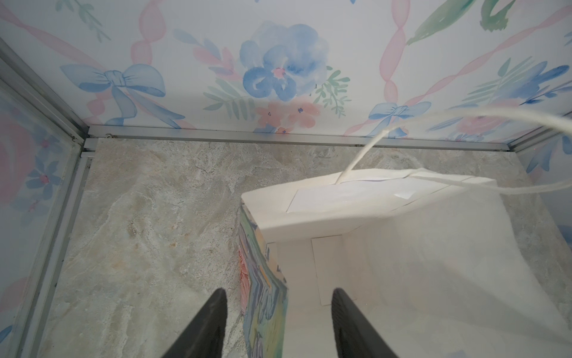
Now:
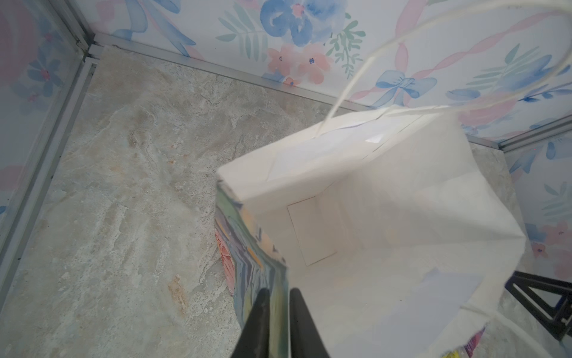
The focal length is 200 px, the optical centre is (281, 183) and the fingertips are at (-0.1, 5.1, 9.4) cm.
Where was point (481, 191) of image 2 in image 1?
[525, 280]
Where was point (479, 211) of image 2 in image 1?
[522, 302]
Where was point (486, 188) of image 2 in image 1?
[530, 277]
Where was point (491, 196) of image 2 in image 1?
[535, 287]
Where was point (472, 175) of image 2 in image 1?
[514, 257]
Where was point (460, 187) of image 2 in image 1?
[500, 269]
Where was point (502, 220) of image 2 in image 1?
[548, 317]
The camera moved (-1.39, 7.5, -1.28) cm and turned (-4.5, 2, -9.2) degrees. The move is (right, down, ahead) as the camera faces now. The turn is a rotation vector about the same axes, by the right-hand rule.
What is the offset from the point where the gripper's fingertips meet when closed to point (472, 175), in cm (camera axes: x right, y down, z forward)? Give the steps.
Match in image 1: (514, 257)
Lens distortion: small
With the camera's turn undone = (514, 257) rotated by (4.5, -2, 9.2) degrees = (479, 270)
Parallax in y = 270 - 175 = 95 px
Pixels from centre = 270 - 183 = 87 px
Depth = (focal length × move down - pixels from centre × move ahead) / parallax = (200 × 7.5 - 87 × (-1.28)) / 95 = (1500 - (-111.36)) / 95 = 1611.36 / 95 = 17.0 cm
Right of the camera = (x - centre x) × depth / focal length = (472 - 281) × 17.0 / 200 = 16.2 cm
Down from the camera = (y - centre y) × depth / focal length = (175 - 183) × 17.0 / 200 = -0.7 cm
From the fingertips = (right, down, depth) - fingertips = (16.2, -0.7, 17.0) - (-0.1, 5.1, 9.4) = (16.3, -5.8, 7.6) cm
Between the fingers? no
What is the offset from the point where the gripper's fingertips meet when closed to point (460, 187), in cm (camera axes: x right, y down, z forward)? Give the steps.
Match in image 1: (500, 269)
Lens distortion: small
With the camera's turn undone = (500, 269) rotated by (4.5, -2, 9.2) degrees = (464, 279)
Parallax in y = 279 - 187 = 92 px
Pixels from centre = 279 - 183 = 96 px
Depth = (focal length × move down - pixels from centre × move ahead) / parallax = (200 × 7.5 - 96 × (-1.28)) / 92 = (1500 - (-122.88)) / 92 = 1622.88 / 92 = 17.6 cm
Right of the camera = (x - centre x) × depth / focal length = (460 - 281) × 17.6 / 200 = 15.8 cm
Down from the camera = (y - centre y) × depth / focal length = (187 - 183) × 17.6 / 200 = 0.4 cm
From the fingertips = (right, down, depth) - fingertips = (15.8, 0.4, 17.6) - (-0.1, 5.1, 9.4) = (15.9, -4.7, 8.2) cm
Between the fingers? no
